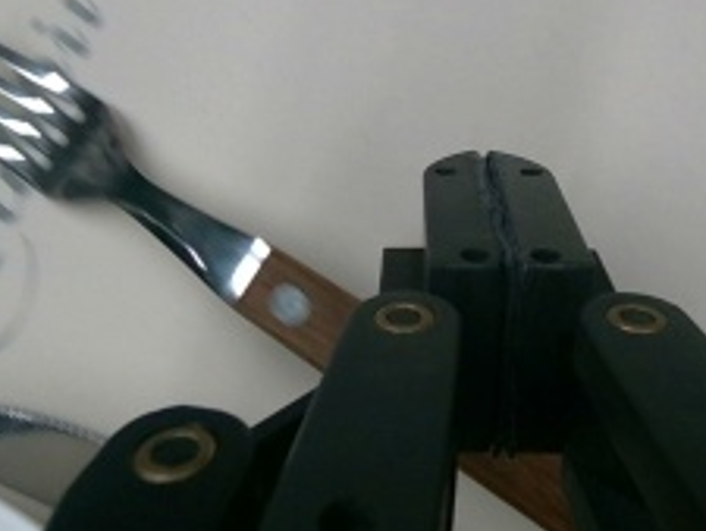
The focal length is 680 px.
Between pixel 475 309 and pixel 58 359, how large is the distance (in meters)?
0.10

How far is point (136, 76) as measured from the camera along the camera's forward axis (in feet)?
0.52

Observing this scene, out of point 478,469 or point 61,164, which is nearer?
point 478,469

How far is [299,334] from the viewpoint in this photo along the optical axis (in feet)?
0.38

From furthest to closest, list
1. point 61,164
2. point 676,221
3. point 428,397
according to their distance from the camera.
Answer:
point 61,164
point 676,221
point 428,397

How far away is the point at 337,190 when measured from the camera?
0.452ft

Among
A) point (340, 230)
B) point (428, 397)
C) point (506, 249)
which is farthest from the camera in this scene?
point (340, 230)

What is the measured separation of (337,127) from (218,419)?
0.09 metres

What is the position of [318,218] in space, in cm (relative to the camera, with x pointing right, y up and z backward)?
(-0.6, 0.9, -13.8)

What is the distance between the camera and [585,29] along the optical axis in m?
0.13

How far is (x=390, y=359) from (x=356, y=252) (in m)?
0.06

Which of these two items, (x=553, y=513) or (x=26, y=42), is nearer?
(x=553, y=513)

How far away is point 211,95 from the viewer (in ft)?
0.50

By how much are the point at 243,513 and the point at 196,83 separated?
11.4cm

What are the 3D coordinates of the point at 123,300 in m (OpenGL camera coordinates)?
(-0.047, -0.007, -0.148)

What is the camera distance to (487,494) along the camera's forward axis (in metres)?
0.12

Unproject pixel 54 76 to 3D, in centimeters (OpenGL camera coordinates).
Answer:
(-6.9, 4.4, -16.6)

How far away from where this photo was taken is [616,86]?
4.87 inches

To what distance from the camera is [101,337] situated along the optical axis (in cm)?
14.8

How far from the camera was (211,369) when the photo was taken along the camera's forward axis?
0.14 m

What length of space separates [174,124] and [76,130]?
0.93 inches

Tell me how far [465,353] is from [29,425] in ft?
0.34

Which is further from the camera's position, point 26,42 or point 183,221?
point 26,42
